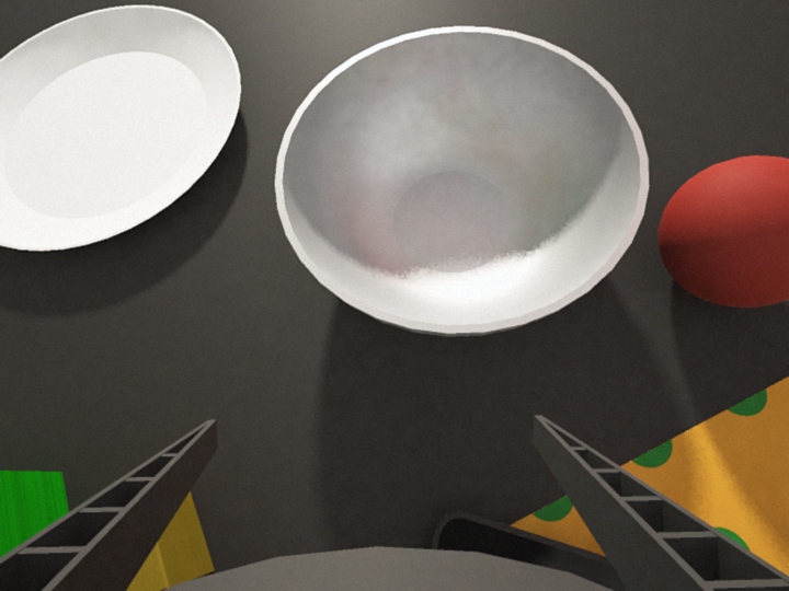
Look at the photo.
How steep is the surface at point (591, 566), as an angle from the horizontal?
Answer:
Approximately 0°
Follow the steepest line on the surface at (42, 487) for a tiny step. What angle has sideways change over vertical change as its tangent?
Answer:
Approximately 0°
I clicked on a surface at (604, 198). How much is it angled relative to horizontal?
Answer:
Approximately 62°
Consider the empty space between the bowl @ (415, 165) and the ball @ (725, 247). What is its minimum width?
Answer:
Approximately 1.8 cm
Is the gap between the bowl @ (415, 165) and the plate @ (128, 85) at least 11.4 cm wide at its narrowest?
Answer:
No
